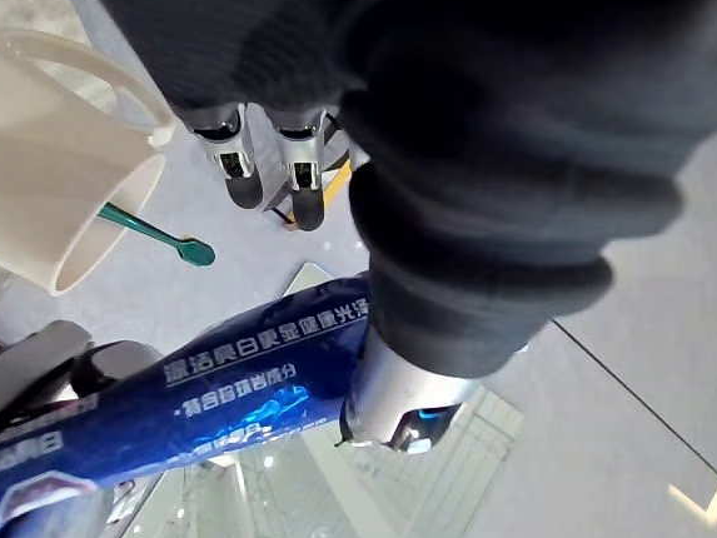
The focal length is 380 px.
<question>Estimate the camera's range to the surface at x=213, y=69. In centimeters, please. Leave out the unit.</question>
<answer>8.7</answer>
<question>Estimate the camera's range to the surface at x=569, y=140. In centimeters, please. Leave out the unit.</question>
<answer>5.4</answer>
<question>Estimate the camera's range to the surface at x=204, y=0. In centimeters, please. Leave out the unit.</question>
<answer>6.6</answer>
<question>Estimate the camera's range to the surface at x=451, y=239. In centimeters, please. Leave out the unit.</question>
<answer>6.9</answer>
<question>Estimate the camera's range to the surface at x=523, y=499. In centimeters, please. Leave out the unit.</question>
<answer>78.8</answer>
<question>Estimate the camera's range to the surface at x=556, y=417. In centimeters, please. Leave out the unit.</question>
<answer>78.9</answer>
